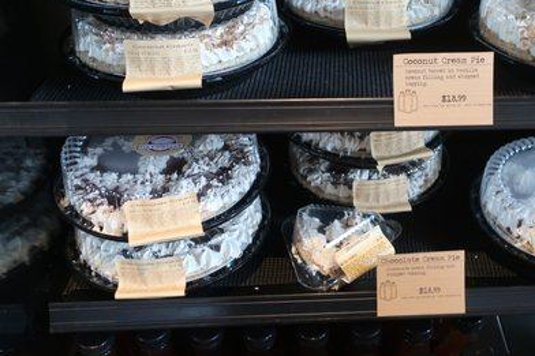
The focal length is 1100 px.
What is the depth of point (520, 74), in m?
1.22
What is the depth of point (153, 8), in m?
1.09
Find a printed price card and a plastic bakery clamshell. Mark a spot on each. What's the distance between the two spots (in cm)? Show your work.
Printed price card: at (442, 89), depth ~ 116.3 cm
Plastic bakery clamshell: at (157, 178), depth ~ 124.1 cm
Offset across the image ~ 33.3 cm
Depth offset = 124.1 - 116.3 = 7.8 cm
Straight-line distance = sqrt(offset across the image**2 + depth offset**2) = sqrt(33.3**2 + 7.8**2) = 34.2 cm
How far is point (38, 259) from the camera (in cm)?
136.9
